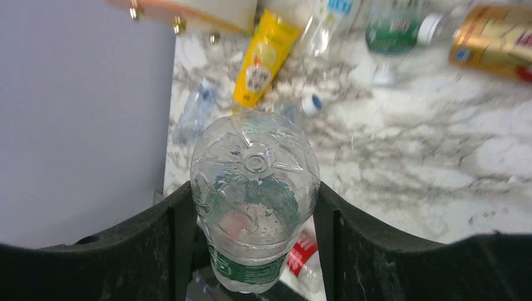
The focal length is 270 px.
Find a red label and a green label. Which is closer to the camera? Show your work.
Red label: at (305, 247), depth ≈ 44.2 cm
Green label: at (261, 274), depth ≈ 15.4 cm
Depths: 15.4 < 44.2
Closer: green label
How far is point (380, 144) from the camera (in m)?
0.396
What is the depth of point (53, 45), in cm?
56.8
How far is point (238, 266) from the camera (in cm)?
14.9
